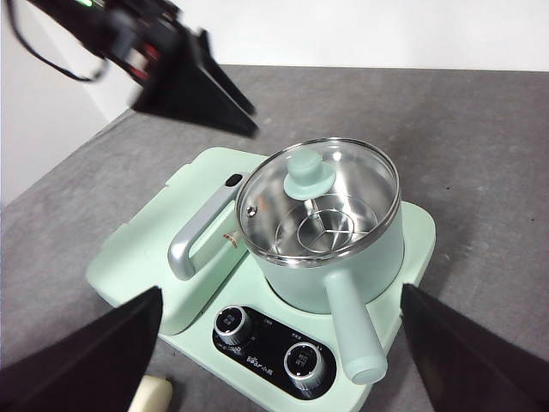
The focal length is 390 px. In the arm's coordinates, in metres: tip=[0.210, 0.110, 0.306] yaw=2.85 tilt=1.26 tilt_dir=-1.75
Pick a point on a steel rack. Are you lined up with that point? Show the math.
Steel rack: pixel (330, 225)
Spot straight below the gripper: below the picture
Error right in the picture: about -0.003 m
Error up in the picture: about 0.203 m
Picture right, in the arm's axes = (cos(yaw), sin(yaw)) = (cos(2.85), sin(2.85)) = (-0.958, 0.287)
Picture up, in the arm's axes = (-sin(yaw), cos(yaw)) = (-0.287, -0.958)
Move = error right * picture right + error up * picture up = -0.003 * (-0.958, 0.287) + 0.203 * (-0.287, -0.958) = (-0.055, -0.195) m
New position = tip + move = (0.210, 0.110) + (-0.055, -0.195) = (0.155, -0.085) m
Distance to move = sqrt((-0.055)^2 + (-0.195)^2) = 0.203 m
Lined up (within 0.02 m)? 0.203 >= 0.02, so no
